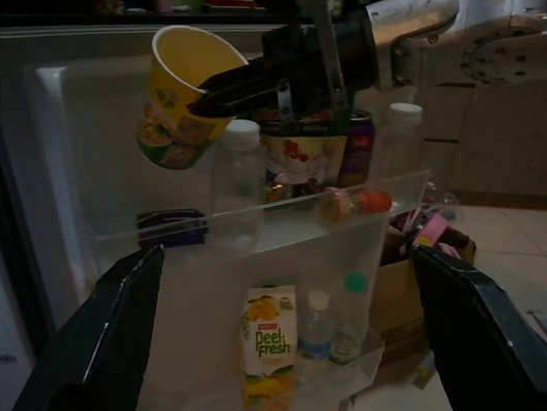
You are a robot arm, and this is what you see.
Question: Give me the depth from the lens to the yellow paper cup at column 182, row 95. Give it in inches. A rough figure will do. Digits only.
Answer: 12

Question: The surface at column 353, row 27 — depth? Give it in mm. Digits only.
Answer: 270

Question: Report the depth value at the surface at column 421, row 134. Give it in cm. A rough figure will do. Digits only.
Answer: 50

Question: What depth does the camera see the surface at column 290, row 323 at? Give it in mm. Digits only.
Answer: 555

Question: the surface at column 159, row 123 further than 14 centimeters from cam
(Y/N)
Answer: Y.

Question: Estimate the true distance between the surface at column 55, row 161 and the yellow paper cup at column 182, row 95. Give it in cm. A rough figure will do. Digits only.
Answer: 15

